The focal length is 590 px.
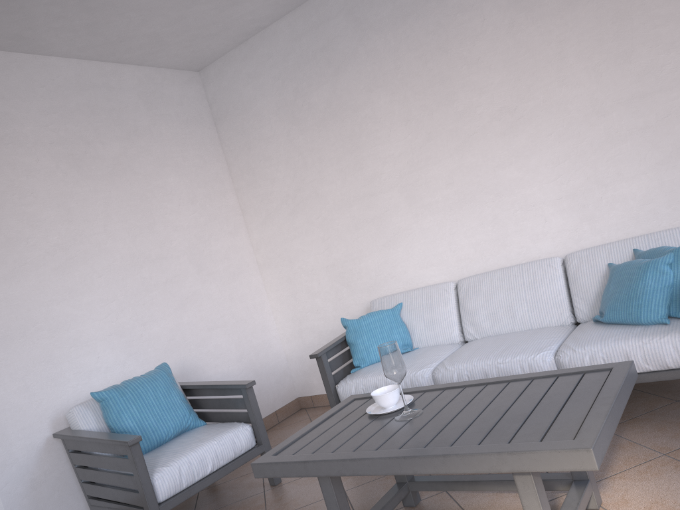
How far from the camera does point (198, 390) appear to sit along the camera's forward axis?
3623 mm

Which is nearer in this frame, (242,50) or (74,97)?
(74,97)

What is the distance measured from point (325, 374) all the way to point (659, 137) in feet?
7.47

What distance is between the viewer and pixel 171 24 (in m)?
3.88

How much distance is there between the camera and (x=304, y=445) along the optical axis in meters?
2.27

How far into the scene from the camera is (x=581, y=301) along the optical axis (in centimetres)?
317

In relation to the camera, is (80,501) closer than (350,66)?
Yes

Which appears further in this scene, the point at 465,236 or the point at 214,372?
the point at 214,372

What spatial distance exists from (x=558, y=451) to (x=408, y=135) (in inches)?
106

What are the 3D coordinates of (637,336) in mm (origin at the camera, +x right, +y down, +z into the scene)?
(1316, 359, 2602)

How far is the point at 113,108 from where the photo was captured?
13.4 ft

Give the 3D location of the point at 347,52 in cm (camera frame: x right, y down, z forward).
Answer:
(5, -139, 404)

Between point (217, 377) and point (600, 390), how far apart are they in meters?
2.95

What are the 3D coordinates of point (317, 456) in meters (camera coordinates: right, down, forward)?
(-0.08, 0.71, 2.08)

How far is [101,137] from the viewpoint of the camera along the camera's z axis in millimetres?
3967

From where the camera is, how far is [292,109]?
4.38 meters

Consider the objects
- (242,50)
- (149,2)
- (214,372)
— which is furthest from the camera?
(242,50)

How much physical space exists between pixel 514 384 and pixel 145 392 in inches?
80.5

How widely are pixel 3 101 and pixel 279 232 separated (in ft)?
6.72

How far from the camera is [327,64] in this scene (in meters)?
4.14

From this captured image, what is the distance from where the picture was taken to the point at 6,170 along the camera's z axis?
3406 mm

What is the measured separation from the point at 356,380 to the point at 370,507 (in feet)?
3.02

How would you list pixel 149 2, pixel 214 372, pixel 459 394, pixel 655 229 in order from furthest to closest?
pixel 214 372 → pixel 149 2 → pixel 655 229 → pixel 459 394
